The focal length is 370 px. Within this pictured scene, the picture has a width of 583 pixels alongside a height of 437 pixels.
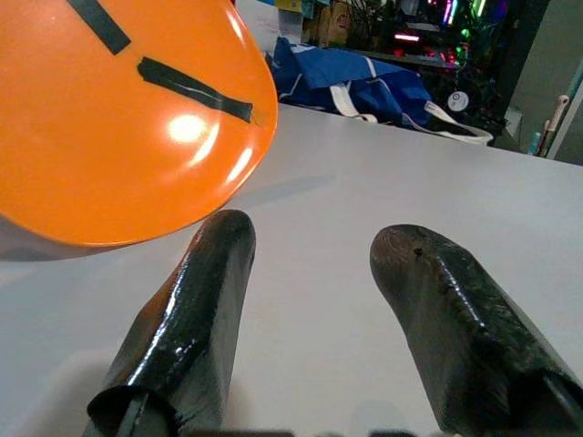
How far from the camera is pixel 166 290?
0.067m

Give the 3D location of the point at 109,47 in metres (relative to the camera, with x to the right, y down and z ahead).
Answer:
(-0.118, -0.108, 0.239)

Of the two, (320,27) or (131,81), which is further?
(320,27)

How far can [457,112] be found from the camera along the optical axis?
3.022ft

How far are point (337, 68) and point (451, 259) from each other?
0.830 meters

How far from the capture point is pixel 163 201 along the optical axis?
25.4cm

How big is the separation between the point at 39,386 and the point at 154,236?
0.375 feet

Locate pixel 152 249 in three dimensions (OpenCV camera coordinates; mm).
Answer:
(-83, 22, 221)

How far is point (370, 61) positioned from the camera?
2.727 ft

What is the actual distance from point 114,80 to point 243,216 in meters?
0.199

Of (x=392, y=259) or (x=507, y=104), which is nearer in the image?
(x=392, y=259)

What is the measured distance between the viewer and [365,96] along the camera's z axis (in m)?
0.844

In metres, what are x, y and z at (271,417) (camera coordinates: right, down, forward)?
(-0.007, 0.074, 0.134)

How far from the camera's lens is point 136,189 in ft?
0.803

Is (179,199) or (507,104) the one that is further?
(507,104)

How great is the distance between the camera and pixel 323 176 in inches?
15.51

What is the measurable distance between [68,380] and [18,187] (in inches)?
4.46

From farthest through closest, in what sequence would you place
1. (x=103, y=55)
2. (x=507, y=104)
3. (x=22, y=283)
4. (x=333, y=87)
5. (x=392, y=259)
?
(x=507, y=104)
(x=333, y=87)
(x=103, y=55)
(x=22, y=283)
(x=392, y=259)

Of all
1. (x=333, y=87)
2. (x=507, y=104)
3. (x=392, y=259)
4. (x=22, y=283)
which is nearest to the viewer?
(x=392, y=259)

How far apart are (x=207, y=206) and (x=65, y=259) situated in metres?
0.097

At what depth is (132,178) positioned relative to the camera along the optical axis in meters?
0.245

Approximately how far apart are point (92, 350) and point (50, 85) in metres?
0.156

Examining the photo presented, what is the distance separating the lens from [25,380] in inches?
5.37
